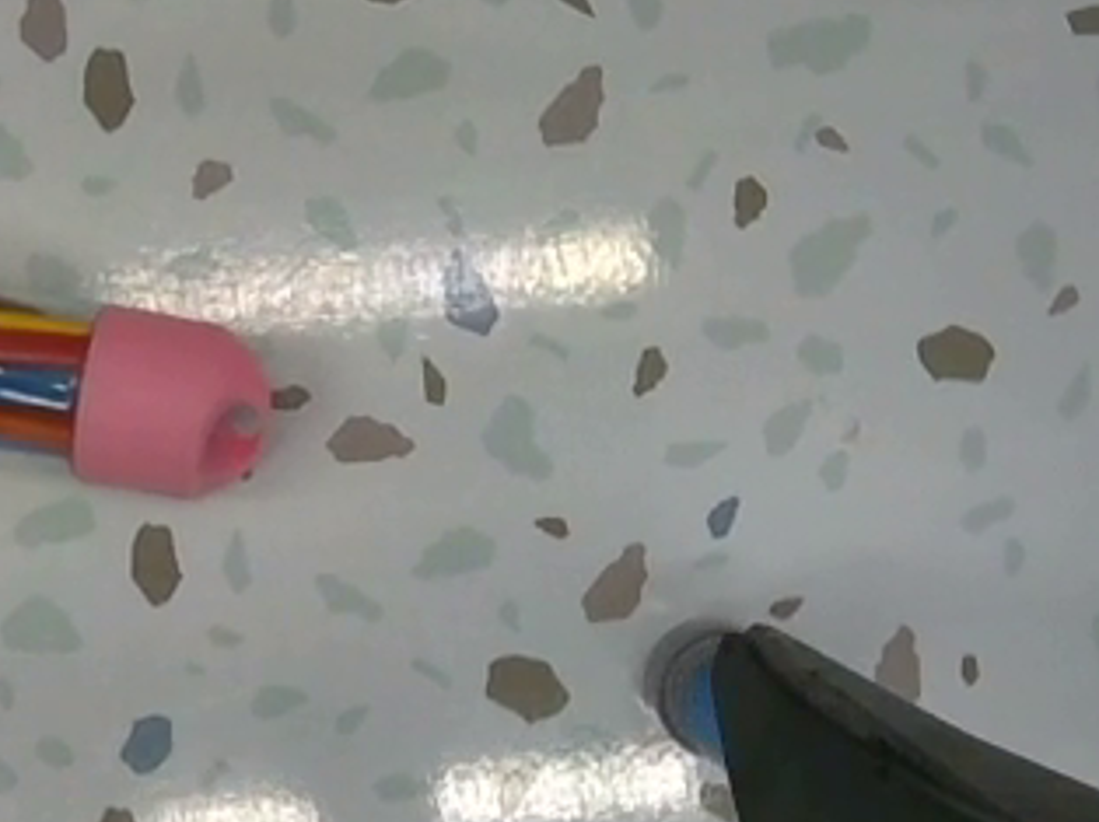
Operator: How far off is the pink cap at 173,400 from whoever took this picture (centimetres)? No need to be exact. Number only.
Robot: 30
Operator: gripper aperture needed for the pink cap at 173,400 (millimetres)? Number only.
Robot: 43
